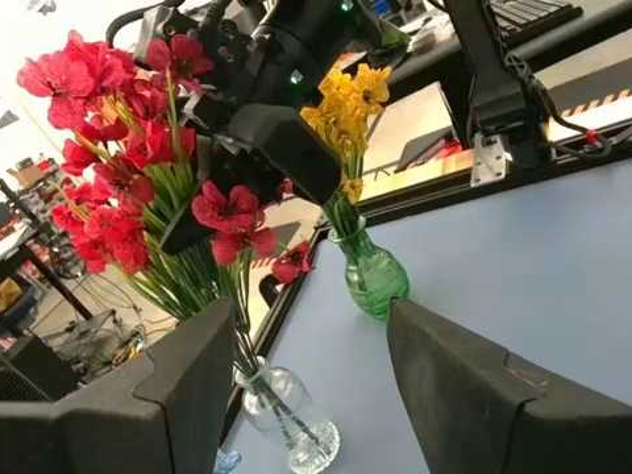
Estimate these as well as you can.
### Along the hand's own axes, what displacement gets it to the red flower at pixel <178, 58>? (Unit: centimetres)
The TCP reaches the red flower at pixel <178, 58> after a tool-frame translation of 6.1 centimeters left, 6.9 centimeters up and 14.8 centimeters forward.

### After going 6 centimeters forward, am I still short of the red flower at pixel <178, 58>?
Yes.

